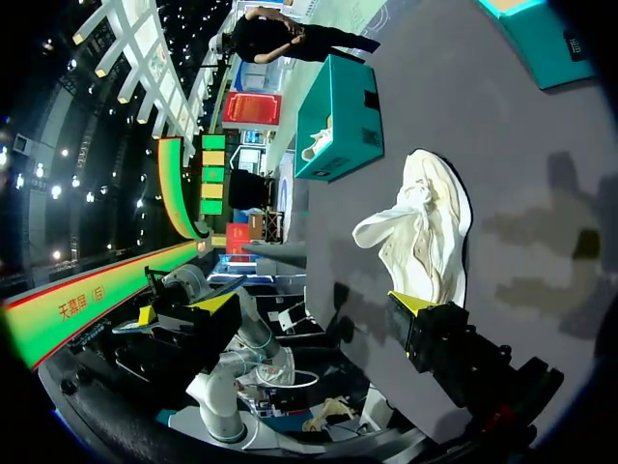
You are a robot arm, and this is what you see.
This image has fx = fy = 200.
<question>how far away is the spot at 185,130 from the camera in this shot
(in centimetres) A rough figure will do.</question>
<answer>That's 618 centimetres.</answer>
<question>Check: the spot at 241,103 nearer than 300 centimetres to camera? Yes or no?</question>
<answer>no</answer>
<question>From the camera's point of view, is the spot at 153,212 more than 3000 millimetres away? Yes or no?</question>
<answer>yes</answer>
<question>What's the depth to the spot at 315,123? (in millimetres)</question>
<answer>I'd say 786 millimetres.</answer>
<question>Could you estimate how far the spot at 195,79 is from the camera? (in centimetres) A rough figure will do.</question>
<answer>Around 569 centimetres.</answer>
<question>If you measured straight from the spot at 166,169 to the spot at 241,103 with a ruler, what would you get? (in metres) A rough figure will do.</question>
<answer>That's roughly 3.55 metres.</answer>
